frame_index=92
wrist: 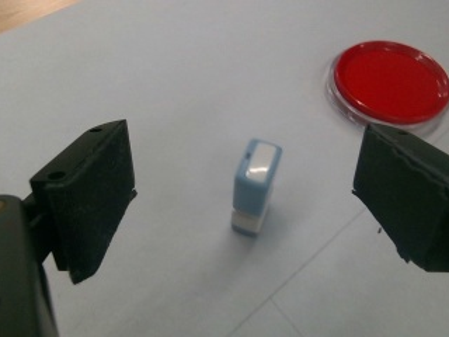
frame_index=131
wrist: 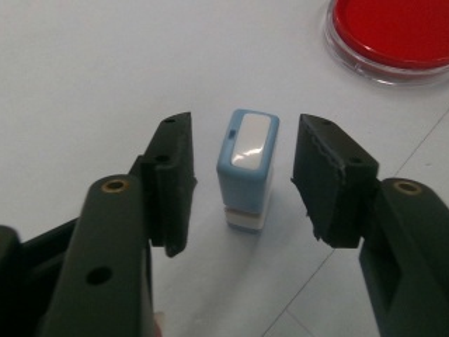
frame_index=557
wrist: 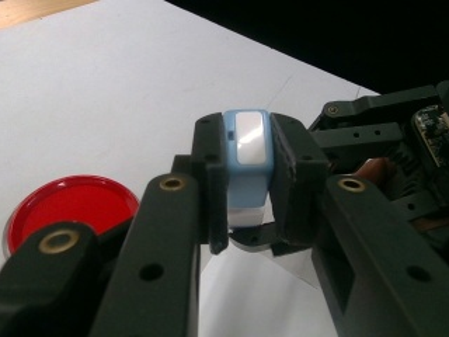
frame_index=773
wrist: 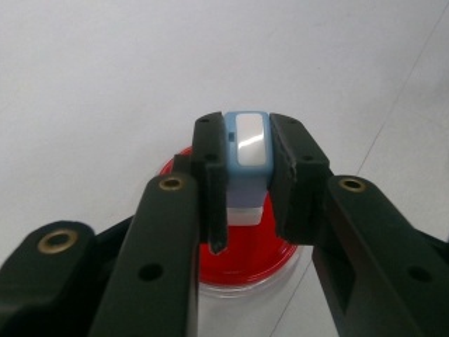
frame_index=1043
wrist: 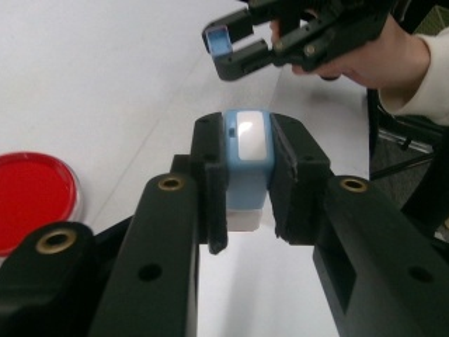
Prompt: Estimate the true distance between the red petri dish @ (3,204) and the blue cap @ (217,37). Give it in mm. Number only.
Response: 185

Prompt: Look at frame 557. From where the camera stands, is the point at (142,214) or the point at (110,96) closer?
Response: point at (142,214)

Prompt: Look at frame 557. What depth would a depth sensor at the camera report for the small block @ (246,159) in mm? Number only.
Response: 98

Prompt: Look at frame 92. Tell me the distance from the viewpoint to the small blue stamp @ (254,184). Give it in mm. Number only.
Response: 120

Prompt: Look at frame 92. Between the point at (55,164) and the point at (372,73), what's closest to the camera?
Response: point at (55,164)

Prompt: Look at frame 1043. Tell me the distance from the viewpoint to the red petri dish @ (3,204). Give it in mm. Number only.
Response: 192

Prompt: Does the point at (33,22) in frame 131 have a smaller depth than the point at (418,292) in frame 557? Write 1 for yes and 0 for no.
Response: 0

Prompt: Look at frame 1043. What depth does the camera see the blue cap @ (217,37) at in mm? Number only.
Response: 226

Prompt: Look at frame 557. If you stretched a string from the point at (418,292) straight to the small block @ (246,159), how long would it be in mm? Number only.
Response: 60

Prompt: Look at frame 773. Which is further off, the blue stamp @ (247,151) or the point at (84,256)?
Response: blue stamp @ (247,151)

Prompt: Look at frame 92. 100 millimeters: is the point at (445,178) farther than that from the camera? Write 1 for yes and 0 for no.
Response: 0

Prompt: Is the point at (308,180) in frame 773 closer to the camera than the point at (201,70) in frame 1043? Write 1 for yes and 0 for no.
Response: 1

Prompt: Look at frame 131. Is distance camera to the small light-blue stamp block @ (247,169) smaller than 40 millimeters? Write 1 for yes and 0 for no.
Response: 0

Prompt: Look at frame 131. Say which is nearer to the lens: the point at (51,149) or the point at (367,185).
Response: point at (367,185)

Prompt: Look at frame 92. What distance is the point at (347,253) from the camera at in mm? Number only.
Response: 162

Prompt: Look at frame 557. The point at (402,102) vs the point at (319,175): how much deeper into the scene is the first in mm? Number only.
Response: 65

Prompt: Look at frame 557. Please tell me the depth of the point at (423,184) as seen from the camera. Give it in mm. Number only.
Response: 138

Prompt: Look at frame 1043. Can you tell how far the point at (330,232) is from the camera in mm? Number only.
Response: 81

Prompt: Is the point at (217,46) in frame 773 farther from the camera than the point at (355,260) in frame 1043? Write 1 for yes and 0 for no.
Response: 1

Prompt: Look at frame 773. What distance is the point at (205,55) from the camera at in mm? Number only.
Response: 223

